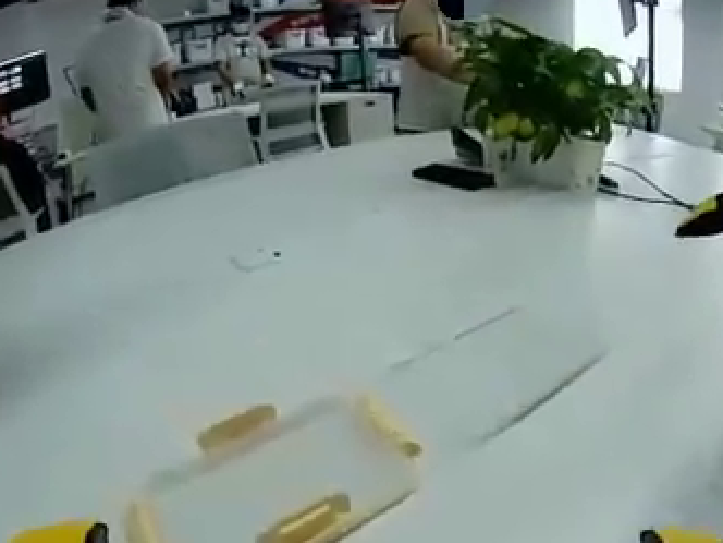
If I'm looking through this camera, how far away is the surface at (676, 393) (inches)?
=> 12.6 in.
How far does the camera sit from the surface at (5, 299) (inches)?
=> 23.3 in.
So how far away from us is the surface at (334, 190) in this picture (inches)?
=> 35.0 in.
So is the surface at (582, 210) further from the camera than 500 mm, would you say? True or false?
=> True.
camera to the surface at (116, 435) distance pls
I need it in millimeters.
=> 326 mm.
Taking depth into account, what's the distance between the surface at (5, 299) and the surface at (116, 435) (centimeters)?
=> 47.6 cm.
